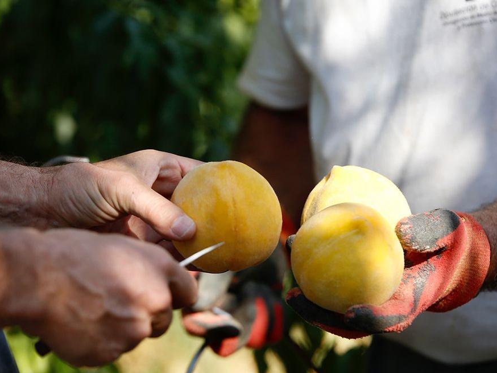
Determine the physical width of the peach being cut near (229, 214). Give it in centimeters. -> about 8.6 centimeters
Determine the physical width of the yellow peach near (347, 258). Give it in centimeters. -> about 7.9 centimeters
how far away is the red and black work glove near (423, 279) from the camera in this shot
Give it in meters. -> about 0.732 meters
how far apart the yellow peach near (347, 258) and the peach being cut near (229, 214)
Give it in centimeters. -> about 10.0 centimeters
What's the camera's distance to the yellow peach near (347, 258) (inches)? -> about 27.8 inches
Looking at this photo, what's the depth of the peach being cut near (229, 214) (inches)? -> about 29.5 inches
